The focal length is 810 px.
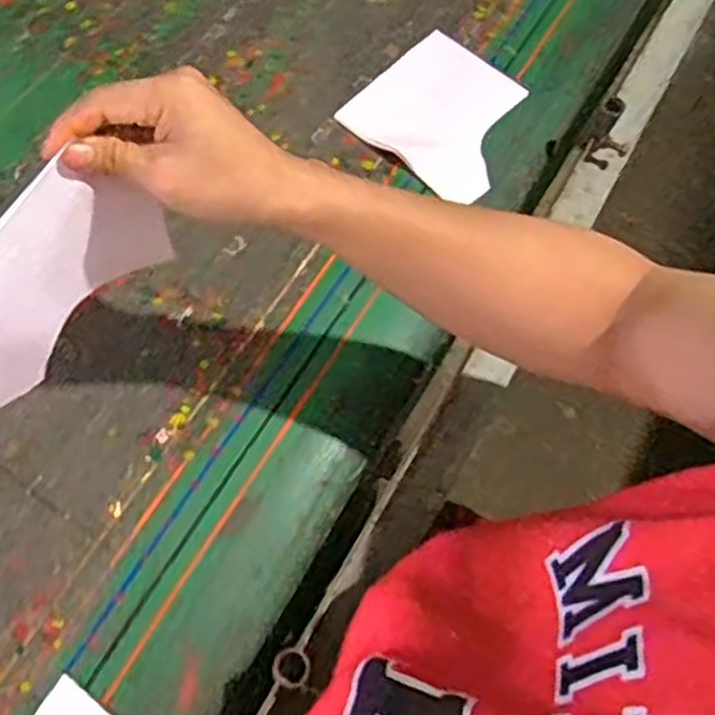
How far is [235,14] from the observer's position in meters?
0.760

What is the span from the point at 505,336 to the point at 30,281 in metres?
0.271

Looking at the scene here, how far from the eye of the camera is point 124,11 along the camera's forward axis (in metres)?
0.741

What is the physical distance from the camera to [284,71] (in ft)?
2.439

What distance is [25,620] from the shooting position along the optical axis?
21.13 inches

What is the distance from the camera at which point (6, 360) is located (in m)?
0.445

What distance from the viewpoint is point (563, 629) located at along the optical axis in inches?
15.04

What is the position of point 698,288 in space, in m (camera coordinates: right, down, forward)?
(0.172, -0.039, 0.434)

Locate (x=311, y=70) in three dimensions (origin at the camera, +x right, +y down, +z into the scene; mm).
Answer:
(-47, -280, 753)

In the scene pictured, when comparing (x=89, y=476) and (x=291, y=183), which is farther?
(x=89, y=476)

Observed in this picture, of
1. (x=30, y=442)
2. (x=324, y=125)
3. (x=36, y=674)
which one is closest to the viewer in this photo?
(x=36, y=674)

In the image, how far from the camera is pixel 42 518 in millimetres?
570

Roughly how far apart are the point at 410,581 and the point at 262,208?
24.2 cm

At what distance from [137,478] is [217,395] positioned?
0.285 feet

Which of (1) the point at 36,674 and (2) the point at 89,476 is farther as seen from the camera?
(2) the point at 89,476

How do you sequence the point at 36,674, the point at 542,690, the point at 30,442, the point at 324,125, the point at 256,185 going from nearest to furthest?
the point at 542,690 < the point at 256,185 < the point at 36,674 < the point at 30,442 < the point at 324,125

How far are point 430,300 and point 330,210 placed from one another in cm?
8.8

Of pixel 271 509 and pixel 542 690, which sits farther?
pixel 271 509

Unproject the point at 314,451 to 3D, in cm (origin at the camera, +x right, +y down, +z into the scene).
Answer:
(-3.5, 6.6, 61.5)

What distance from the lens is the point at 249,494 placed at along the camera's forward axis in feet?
1.962

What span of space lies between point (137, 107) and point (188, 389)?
10.78 inches

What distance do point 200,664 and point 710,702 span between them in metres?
0.354

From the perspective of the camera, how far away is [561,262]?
47.0cm
